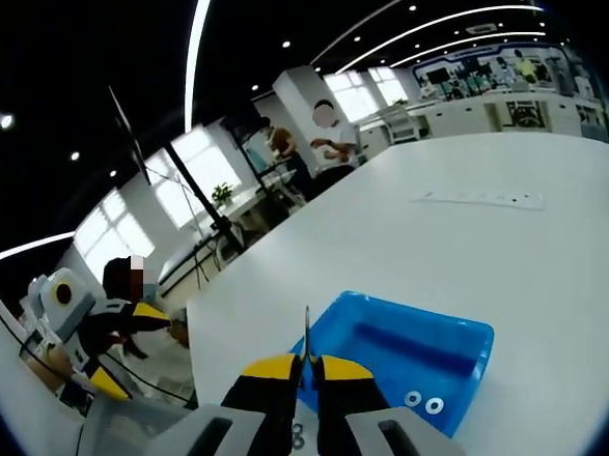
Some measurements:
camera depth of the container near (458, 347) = 0.14 m
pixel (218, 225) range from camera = 0.85 m
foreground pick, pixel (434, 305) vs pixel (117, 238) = pixel (434, 305)
